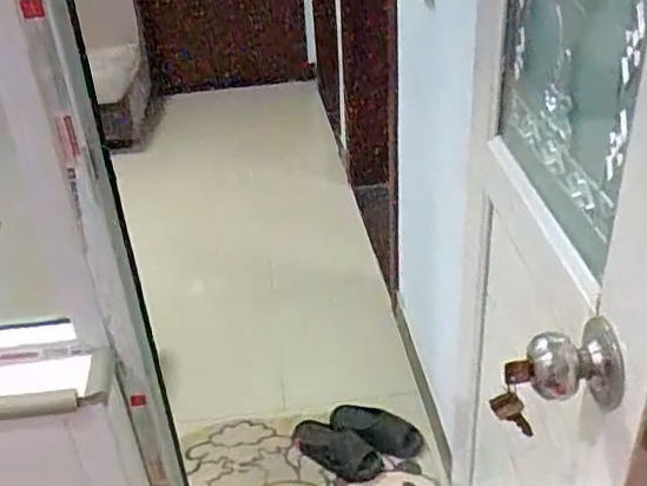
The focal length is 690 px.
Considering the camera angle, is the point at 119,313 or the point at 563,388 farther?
the point at 119,313

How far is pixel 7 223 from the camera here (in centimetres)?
104.7

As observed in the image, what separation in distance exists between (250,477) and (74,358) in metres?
0.787

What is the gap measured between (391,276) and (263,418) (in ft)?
2.038

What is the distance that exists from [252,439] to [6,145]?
1076 millimetres

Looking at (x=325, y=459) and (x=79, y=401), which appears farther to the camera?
(x=325, y=459)

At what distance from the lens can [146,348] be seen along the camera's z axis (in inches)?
46.80

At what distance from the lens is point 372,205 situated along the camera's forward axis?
4.249ft

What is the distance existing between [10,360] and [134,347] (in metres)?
0.192

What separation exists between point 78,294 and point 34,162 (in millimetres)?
233

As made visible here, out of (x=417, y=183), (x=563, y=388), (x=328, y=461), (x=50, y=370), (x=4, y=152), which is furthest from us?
(x=328, y=461)

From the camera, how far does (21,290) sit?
3.595 feet

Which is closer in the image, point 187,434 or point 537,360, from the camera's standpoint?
point 537,360

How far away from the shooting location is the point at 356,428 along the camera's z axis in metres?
1.785

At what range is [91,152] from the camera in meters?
0.938

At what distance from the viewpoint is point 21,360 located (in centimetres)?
108.0

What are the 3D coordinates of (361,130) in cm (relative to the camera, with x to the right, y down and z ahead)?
(5.8, -17.4, 107.0)

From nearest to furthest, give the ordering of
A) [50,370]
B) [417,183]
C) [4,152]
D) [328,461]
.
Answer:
1. [4,152]
2. [50,370]
3. [417,183]
4. [328,461]

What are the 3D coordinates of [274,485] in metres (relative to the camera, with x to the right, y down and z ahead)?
(-0.122, 0.596, 1.704)

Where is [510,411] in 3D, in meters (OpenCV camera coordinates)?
(0.154, 0.138, 0.571)

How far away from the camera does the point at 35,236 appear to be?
1.054 meters

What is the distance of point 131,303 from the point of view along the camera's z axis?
1.144m

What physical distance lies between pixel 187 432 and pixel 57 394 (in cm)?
84.2
